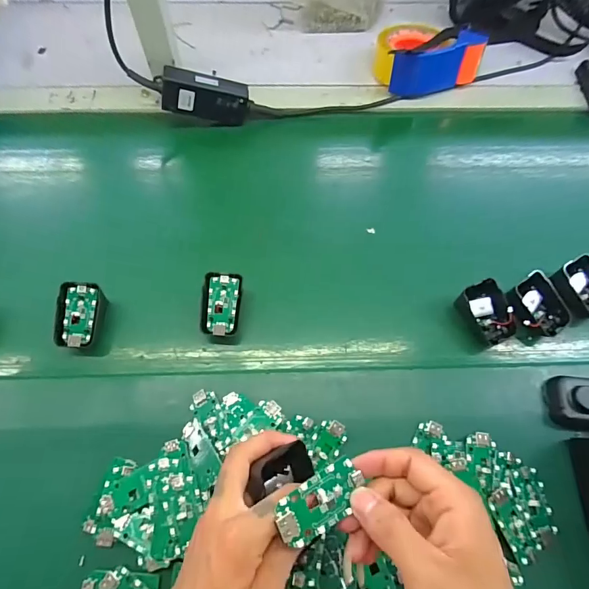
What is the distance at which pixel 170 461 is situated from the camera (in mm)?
372

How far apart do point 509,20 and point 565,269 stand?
21.30 inches

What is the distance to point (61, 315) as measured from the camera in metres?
0.423

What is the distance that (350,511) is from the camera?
25.2 cm

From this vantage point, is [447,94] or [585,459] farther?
[447,94]

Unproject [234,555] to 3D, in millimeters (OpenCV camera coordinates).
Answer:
(-34, 148, 224)

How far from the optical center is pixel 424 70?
585 millimetres

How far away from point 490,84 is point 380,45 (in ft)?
0.608

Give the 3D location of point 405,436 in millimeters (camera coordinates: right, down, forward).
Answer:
(112, 142, 396)

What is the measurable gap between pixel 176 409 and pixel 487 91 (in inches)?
25.31

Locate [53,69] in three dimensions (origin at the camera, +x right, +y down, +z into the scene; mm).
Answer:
(-401, -375, 658)

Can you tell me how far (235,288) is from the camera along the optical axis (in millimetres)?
437

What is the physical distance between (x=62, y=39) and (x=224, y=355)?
654 millimetres

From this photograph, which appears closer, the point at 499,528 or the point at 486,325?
the point at 499,528

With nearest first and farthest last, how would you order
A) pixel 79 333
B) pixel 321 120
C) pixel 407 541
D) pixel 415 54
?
pixel 407 541 → pixel 79 333 → pixel 415 54 → pixel 321 120

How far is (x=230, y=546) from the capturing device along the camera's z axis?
22.6 centimetres

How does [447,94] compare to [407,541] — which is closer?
[407,541]

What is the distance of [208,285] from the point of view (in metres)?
0.436

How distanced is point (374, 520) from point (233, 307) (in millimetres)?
257

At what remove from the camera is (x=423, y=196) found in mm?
733

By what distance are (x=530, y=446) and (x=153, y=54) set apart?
26.09 inches

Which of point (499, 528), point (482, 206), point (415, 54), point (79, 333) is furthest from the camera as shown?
point (482, 206)

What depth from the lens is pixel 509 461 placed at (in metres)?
0.385
